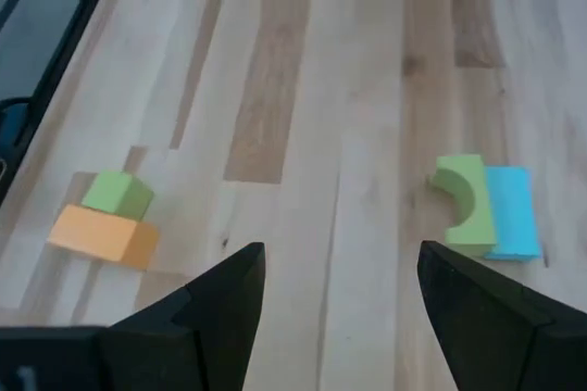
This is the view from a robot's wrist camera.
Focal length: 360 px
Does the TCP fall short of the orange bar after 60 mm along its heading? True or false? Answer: True.
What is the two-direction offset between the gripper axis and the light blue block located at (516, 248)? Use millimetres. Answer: 116 mm to the right; 49 mm down.
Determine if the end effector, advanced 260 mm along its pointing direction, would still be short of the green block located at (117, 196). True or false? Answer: False.
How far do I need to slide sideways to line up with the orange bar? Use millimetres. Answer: 137 mm to the left.
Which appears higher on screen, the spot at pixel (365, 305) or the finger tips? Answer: The finger tips.
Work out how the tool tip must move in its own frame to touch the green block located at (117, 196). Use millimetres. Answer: 144 mm to the left; 30 mm down; 135 mm forward.
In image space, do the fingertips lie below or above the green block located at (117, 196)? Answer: Below.
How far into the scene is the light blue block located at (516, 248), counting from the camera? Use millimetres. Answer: 216 mm.
